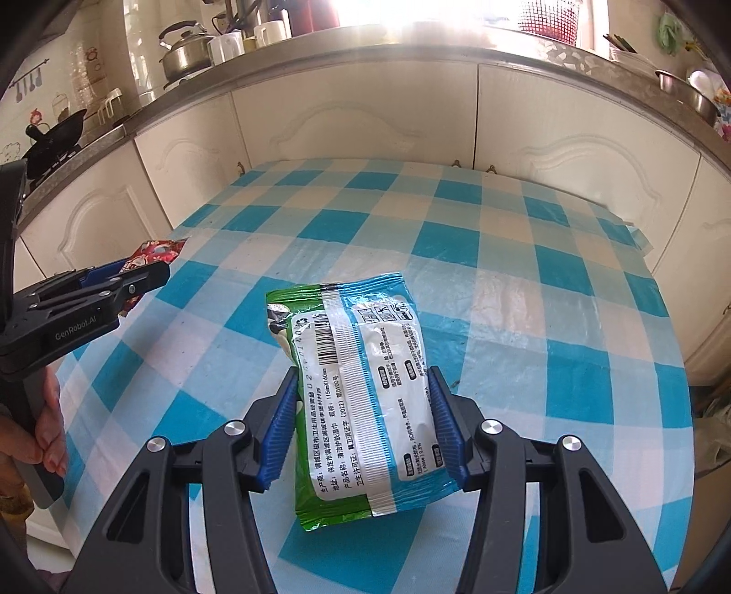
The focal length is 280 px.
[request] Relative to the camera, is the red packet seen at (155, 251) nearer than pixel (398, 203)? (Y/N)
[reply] Y
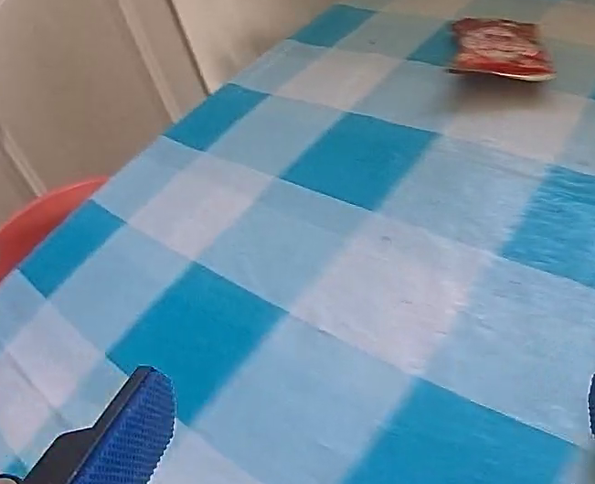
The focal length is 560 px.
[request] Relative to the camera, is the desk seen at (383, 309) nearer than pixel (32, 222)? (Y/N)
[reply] Y
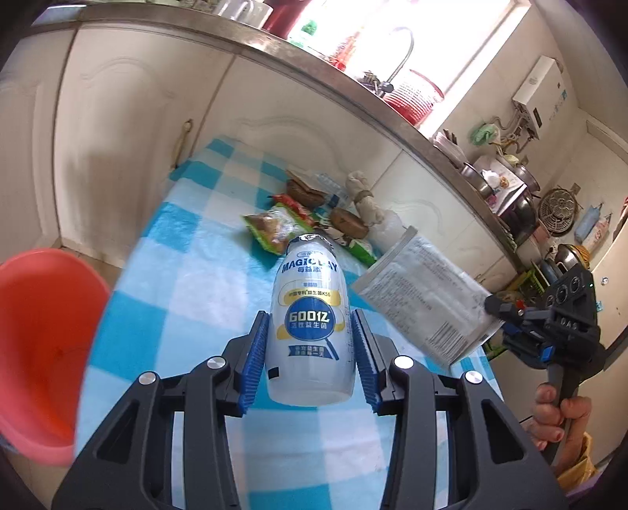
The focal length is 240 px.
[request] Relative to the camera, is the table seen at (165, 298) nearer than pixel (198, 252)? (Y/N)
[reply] Y
